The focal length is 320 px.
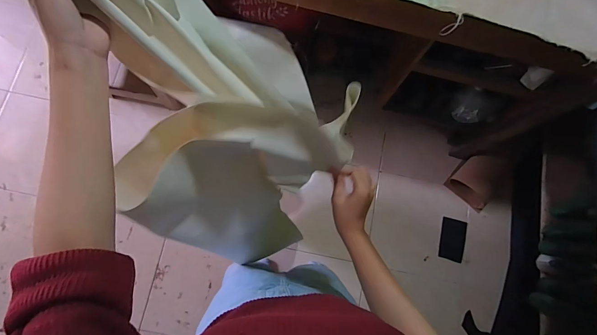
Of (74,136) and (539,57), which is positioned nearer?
(74,136)

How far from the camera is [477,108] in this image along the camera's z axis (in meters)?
1.085

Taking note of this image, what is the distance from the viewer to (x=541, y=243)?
3.532 feet

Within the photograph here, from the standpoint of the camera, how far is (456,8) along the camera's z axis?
2.270ft

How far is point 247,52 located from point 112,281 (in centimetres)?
72.5

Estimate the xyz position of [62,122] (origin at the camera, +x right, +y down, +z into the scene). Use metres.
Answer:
(-0.235, -0.044, 0.318)

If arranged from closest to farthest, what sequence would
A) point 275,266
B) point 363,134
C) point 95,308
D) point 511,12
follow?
point 95,308
point 511,12
point 275,266
point 363,134

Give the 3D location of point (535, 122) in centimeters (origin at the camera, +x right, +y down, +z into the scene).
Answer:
(74.9, -13.9, 102.1)

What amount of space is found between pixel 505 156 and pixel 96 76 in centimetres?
135.7

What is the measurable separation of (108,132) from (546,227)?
130.1cm

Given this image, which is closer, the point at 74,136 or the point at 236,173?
the point at 74,136

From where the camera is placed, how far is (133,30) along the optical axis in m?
0.350

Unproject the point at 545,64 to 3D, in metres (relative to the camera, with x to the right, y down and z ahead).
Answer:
(0.606, -0.250, 0.799)

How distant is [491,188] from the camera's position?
4.167 feet

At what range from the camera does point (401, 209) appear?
1.308 m

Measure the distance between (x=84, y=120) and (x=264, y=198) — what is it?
0.323 m

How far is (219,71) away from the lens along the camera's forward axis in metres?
0.450

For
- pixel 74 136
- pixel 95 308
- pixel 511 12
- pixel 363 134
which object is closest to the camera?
pixel 95 308

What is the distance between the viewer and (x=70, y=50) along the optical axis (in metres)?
0.320

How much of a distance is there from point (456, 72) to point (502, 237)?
776 millimetres

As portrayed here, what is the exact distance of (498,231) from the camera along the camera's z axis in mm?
1304

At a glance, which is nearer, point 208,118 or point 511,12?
point 208,118

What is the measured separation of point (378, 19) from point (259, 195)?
0.497 m
